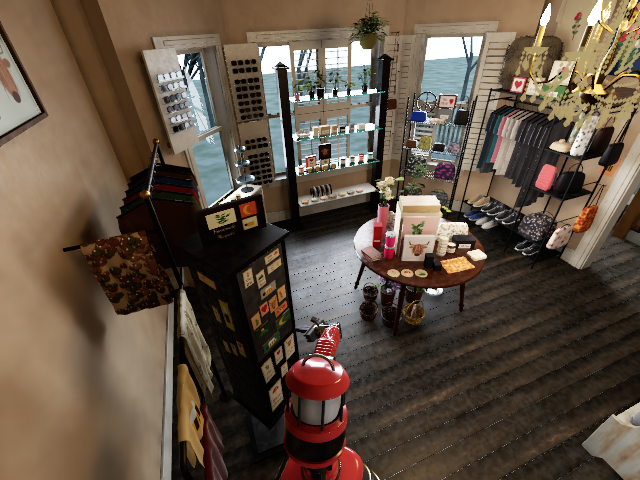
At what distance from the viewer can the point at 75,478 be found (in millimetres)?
1148

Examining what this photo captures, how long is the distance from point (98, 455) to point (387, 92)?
13.877 feet

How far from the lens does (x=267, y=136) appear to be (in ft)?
12.665

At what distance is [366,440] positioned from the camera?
2182mm

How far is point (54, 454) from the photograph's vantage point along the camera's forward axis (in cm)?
107.3

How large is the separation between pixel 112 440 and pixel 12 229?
1.059 metres

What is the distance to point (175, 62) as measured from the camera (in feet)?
8.437

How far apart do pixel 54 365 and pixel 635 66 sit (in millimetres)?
4568

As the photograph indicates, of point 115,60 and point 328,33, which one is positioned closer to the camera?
point 115,60

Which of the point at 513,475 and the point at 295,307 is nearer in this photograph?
the point at 513,475

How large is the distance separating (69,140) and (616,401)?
4.185m

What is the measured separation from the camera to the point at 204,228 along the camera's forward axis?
4.261ft

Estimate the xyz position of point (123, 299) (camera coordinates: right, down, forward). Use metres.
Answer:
(-1.077, 0.326, 1.684)

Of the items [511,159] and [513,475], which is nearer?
[513,475]

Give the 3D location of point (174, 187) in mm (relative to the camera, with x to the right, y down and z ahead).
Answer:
(-858, -310, 1812)

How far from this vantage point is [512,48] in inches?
129.05

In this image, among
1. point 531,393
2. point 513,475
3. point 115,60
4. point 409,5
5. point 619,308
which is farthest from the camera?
point 409,5

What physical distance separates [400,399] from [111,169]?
2918 mm

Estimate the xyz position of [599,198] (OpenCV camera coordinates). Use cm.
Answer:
(293.5, -43.6, 322.6)

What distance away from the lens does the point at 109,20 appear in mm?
2130

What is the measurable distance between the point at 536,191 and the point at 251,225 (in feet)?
11.749

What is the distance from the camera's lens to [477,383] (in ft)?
8.182

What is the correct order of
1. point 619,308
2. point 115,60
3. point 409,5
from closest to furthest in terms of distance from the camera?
point 115,60
point 619,308
point 409,5
